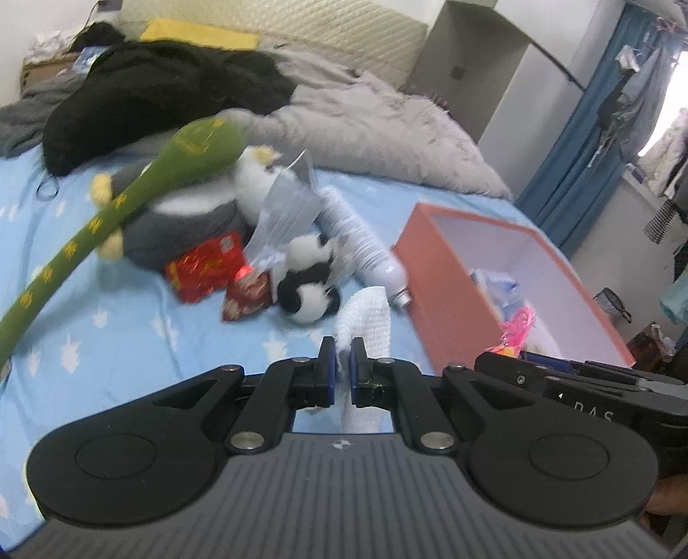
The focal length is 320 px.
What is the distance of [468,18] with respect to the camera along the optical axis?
1500 mm

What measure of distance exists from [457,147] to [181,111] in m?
0.932

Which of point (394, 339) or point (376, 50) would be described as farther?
point (376, 50)

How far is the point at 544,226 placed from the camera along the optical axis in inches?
81.17

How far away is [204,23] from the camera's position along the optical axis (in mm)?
1219

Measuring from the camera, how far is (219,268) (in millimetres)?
355

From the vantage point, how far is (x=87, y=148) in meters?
0.397

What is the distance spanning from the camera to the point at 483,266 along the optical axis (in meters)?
0.592

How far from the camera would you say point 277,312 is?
0.374 m

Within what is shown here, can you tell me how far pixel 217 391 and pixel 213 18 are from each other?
6.254ft

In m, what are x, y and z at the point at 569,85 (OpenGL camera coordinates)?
(1.577, 1.285, -1.535)

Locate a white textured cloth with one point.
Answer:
[366,320]

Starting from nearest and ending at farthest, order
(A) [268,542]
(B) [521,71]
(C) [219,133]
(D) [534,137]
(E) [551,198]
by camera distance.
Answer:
(A) [268,542]
(C) [219,133]
(B) [521,71]
(D) [534,137]
(E) [551,198]

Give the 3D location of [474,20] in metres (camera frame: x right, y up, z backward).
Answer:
(0.861, 1.643, -1.504)

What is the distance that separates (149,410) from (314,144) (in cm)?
62.6

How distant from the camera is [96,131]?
388mm

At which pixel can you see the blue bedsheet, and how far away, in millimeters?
(129, 327), 285 millimeters

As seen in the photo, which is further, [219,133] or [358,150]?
[358,150]

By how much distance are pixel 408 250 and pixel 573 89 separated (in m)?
2.267
